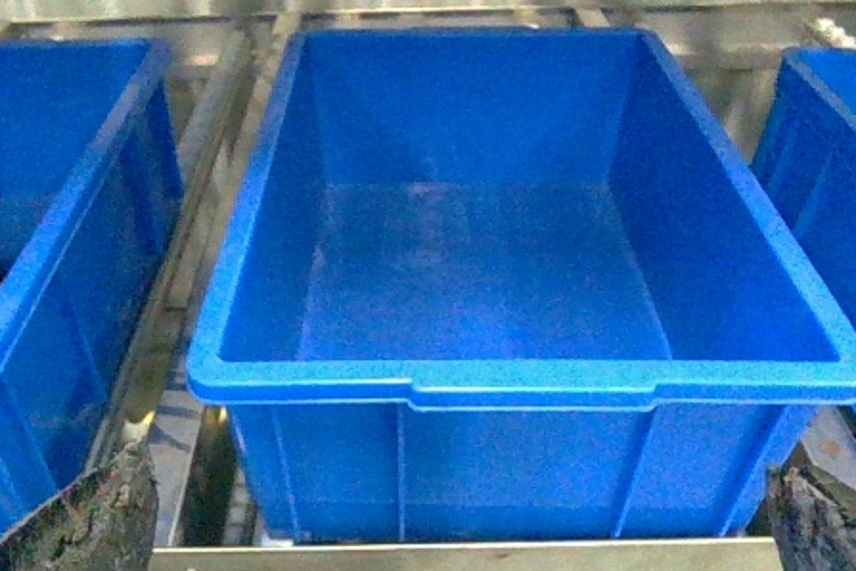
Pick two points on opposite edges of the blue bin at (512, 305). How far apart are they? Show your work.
Real size ≈ 34.1 cm
Opposite edges: (212, 288), (819, 279)
Size in pixels = sqrt((819 - 212)^2 + (288 - 279)^2) = 607 px
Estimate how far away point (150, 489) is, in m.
0.10
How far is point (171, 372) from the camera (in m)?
0.58
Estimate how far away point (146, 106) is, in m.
0.67
